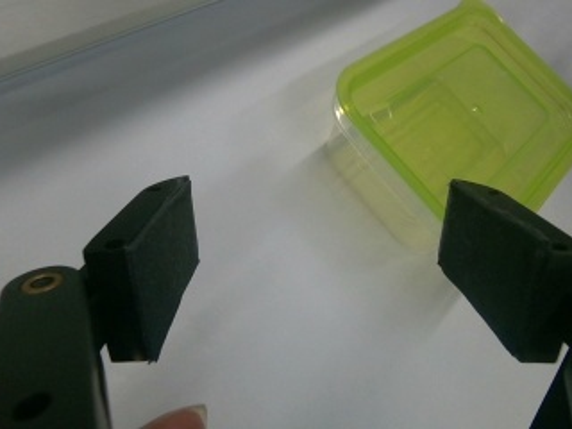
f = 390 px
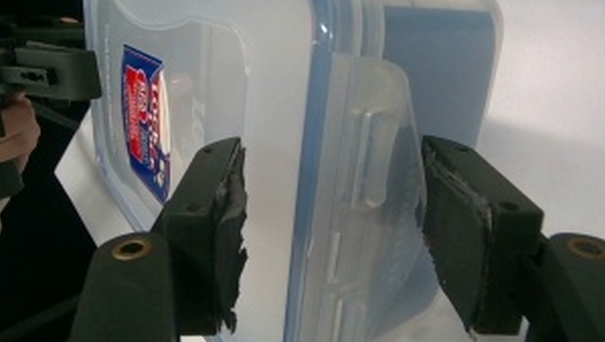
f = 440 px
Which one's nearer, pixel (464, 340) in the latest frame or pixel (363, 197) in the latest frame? pixel (363, 197) in the latest frame
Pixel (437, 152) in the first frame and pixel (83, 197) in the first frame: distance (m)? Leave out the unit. 0.19
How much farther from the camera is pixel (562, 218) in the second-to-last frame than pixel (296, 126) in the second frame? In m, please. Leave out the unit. 0.18
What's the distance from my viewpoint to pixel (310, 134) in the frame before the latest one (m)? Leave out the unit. 0.22
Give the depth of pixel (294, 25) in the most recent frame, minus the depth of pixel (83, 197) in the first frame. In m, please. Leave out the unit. -0.10
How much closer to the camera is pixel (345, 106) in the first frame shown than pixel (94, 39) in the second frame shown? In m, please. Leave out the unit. 0.05
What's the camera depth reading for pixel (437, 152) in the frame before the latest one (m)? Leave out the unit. 0.23
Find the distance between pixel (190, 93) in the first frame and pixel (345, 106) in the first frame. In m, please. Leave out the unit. 0.09
